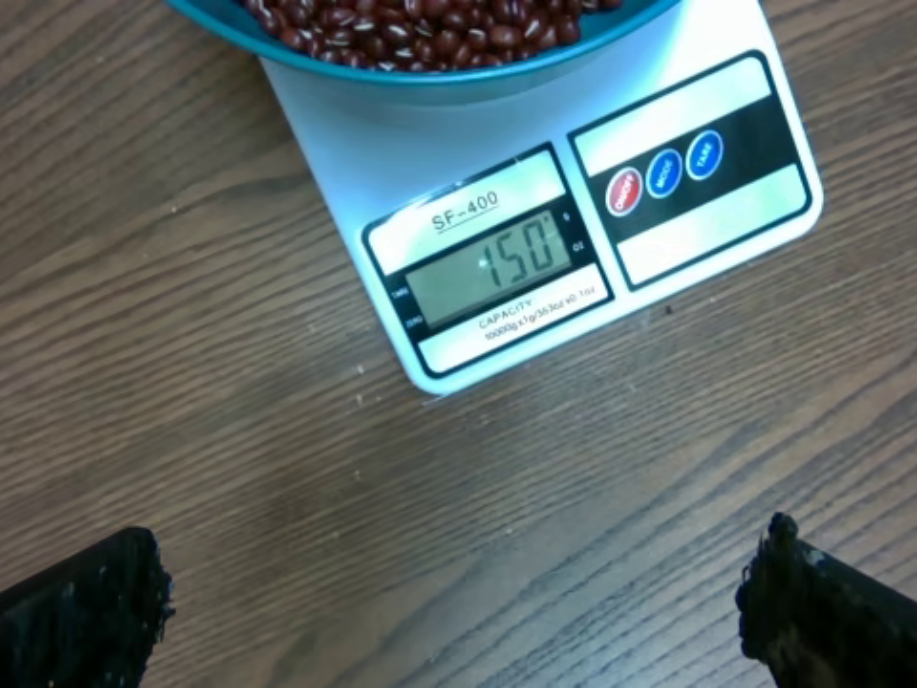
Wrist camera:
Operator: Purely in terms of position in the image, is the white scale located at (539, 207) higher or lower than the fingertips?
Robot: Higher.
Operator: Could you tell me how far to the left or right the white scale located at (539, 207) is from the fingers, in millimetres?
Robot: 24 to the right
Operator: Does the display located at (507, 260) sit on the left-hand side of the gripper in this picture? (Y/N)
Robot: N.
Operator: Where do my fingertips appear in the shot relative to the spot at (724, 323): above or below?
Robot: Below.
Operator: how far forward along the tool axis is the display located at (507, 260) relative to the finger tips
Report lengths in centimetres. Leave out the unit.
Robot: 12.6
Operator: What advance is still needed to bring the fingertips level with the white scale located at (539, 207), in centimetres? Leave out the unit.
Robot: 13.1
